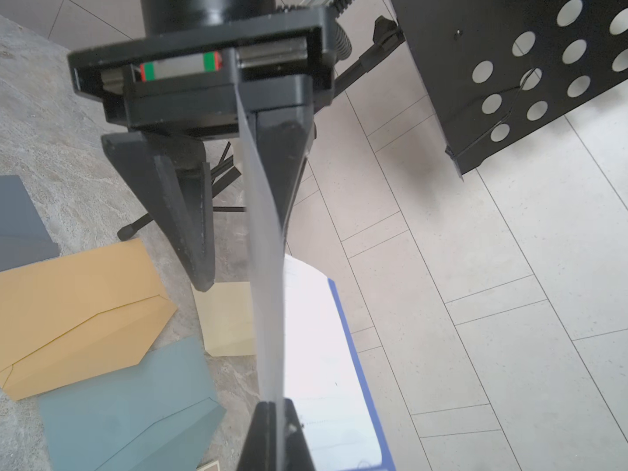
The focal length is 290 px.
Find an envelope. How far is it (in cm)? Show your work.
Pixel: (70, 317)
Edges: (54, 259), (88, 377)
Size in the image = √((88 - 54)² + (377 - 259)²) = 123 px
Physical size ≈ 14.4 cm
Distance from the camera = focal length × physical size / size in the image = 290 × 14.4 / 123 = 34.0 cm
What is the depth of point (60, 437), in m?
0.31
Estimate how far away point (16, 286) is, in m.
0.33
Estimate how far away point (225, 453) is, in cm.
44.6
